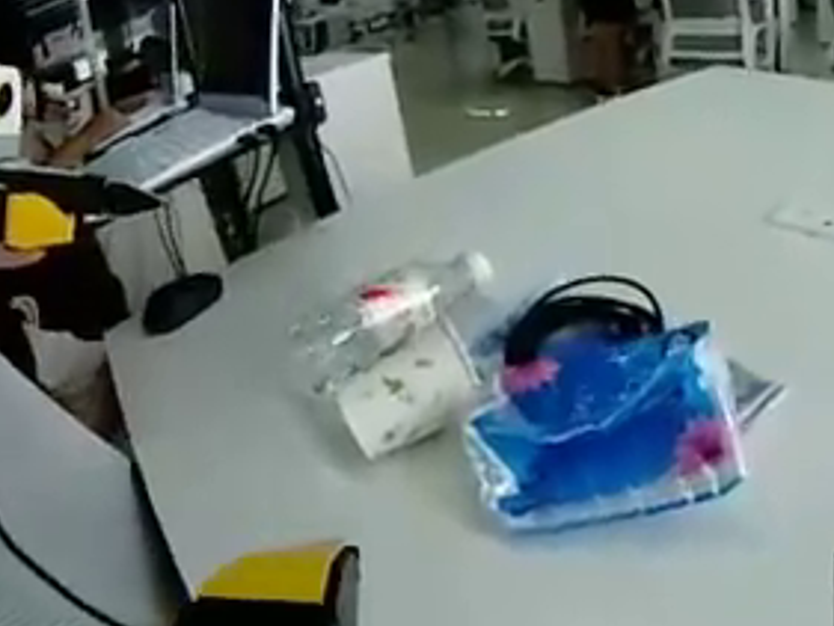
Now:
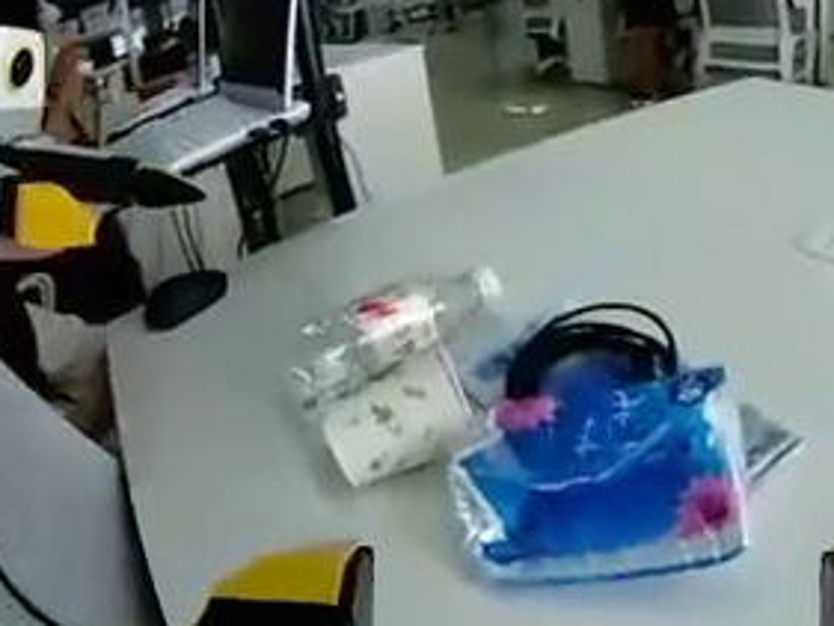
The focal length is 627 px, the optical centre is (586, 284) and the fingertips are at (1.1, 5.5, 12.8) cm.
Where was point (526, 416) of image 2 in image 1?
[529, 379]
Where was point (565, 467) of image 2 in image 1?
[569, 419]
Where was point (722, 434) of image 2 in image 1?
[713, 379]
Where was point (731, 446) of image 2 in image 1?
[722, 390]
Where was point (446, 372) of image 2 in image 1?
[452, 342]
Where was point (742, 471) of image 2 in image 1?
[733, 413]
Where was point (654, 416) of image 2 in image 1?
[647, 369]
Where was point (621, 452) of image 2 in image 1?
[620, 401]
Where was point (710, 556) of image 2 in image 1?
[709, 490]
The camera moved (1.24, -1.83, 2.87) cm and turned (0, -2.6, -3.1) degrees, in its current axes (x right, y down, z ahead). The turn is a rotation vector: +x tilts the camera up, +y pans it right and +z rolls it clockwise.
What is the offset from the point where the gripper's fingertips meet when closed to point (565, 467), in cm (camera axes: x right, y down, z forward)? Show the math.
Same point in image 1: (569, 419)
Lens distortion: too large to triangulate
Depth ≈ 29.5 cm
Right of the camera ≈ -1.0 cm
Down from the camera ≈ 8.9 cm
From the fingertips = (right, down, depth) - fingertips = (-1.0, 8.9, 29.5) - (1.1, 5.5, 12.8) = (-2.1, 3.4, 16.7) cm
Would the fingertips close on that exact spot? no
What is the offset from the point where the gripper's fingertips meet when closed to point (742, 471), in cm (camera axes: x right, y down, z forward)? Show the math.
Same point in image 1: (733, 413)
Lens distortion: too large to triangulate
Depth ≈ 28.0 cm
Right of the camera ≈ 7.4 cm
Down from the camera ≈ 8.8 cm
From the fingertips = (right, down, depth) - fingertips = (7.4, 8.8, 28.0) - (1.1, 5.5, 12.8) = (6.3, 3.3, 15.2) cm
Would the fingertips close on that exact spot? no
